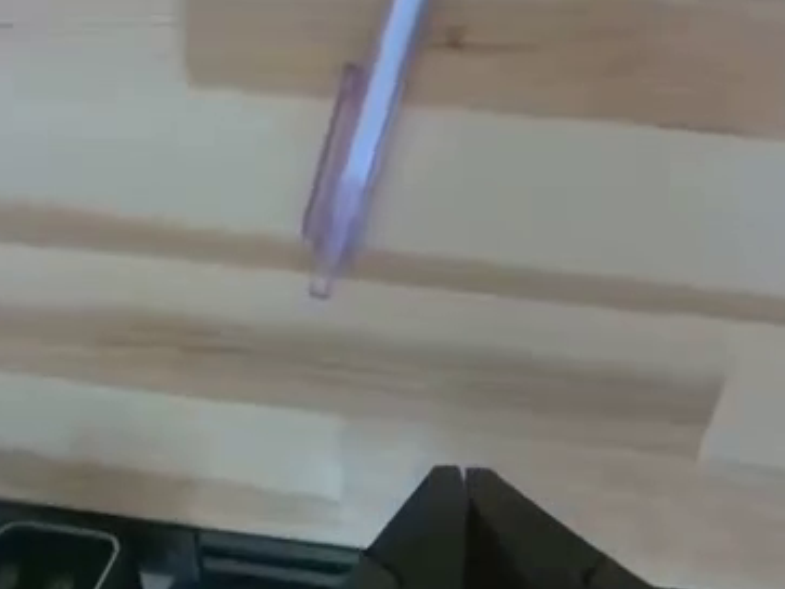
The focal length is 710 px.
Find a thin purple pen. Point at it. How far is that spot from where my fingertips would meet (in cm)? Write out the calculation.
Where the fingertips would meet: at (464, 492), depth ≈ 10.9 cm
Thin purple pen: at (373, 85), depth ≈ 15.3 cm
Ahead = object depth - fingertip depth = 15.3 - 10.9 = 4.4 cm
Right of the fingertips ≈ -1.6 cm
Down from the fingertips ≈ -8.1 cm
Straight-line distance = √(ahead² + right² + down²) = √(4.4² + (-1.6)² + (-8.1)²) = 9.4 cm
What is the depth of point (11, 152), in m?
0.172
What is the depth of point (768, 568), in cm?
21.8
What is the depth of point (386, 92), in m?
0.153
